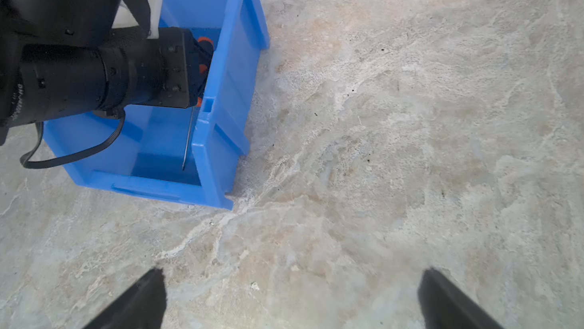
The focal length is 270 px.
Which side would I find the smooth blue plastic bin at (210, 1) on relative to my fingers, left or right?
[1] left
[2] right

1

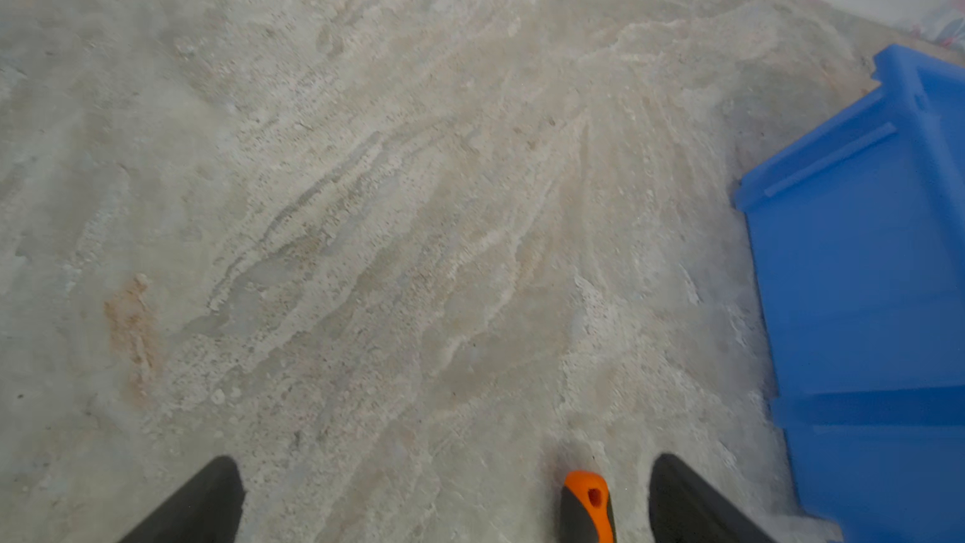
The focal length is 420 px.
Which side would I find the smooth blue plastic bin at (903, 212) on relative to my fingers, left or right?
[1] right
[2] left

1

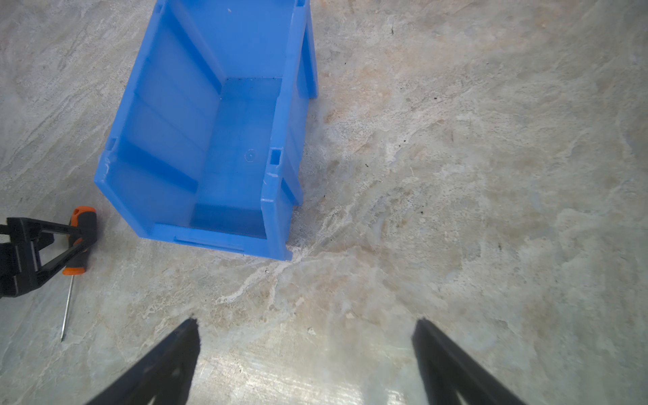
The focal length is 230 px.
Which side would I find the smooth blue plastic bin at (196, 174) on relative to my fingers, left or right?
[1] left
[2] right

1

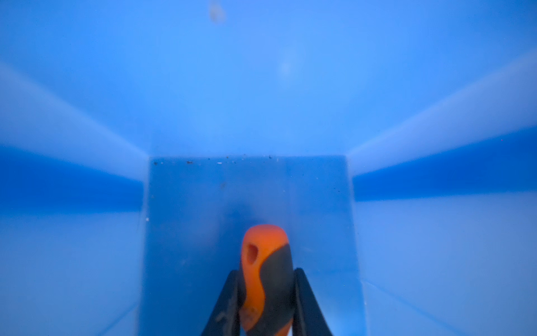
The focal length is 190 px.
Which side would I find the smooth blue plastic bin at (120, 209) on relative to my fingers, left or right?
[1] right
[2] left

2

